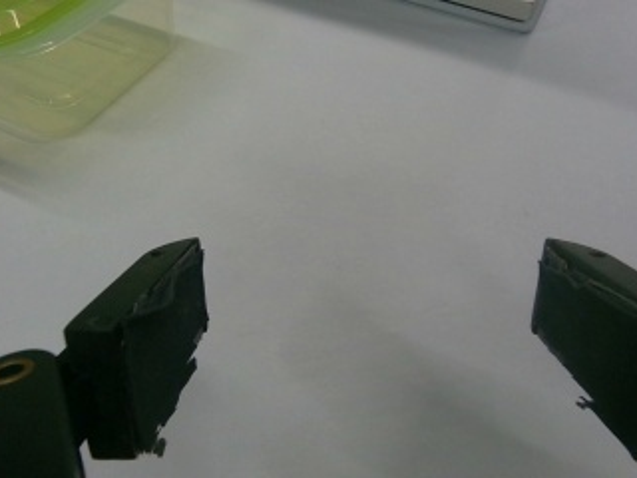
(1) What's the camera depth reading for point (458, 28)? Answer in a sentence.
Solution: The depth is 0.228 m.
(2) What's the depth to point (494, 279)? Tell me briefly.
Solution: Depth: 0.147 m.
(3) Point (498, 437) closer than point (504, 150)?
Solution: yes
(4) Less than 0.3 m from the camera: is that where point (630, 104) is?
Solution: yes
(5) Where along the depth axis is point (243, 156), counting from the camera? Answer in a sentence.
Solution: The depth is 0.178 m.
(6) Straight-line distance, point (630, 104) to point (504, 150)? Tell me briefly.
Solution: 0.074 m
